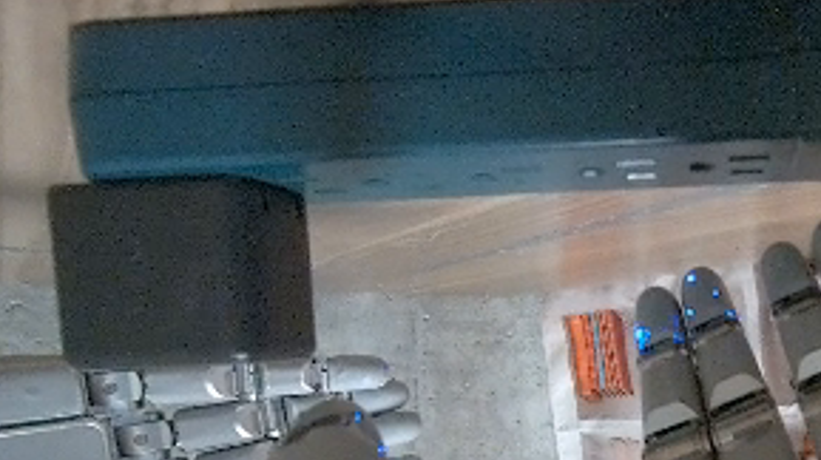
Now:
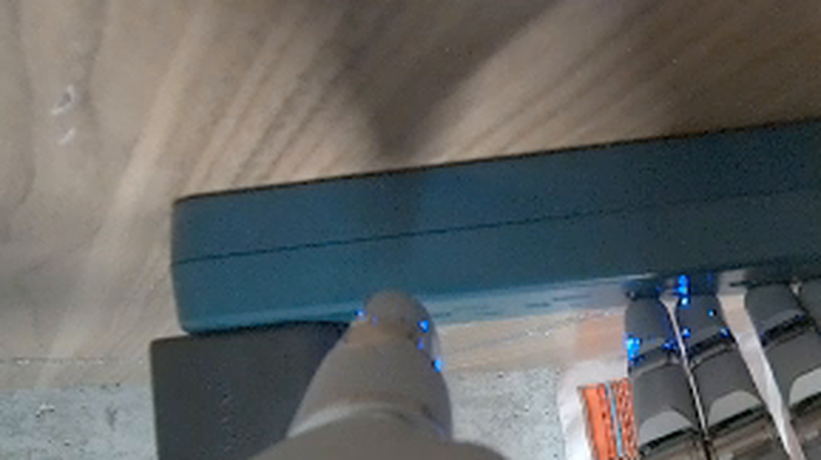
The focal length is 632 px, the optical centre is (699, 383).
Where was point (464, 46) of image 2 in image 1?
out of view
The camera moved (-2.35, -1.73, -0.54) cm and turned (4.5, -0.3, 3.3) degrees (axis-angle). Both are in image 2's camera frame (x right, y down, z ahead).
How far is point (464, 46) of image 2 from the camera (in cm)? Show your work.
In image 1: out of view, so can't triangulate
Estimated depth ~ 11.6 cm
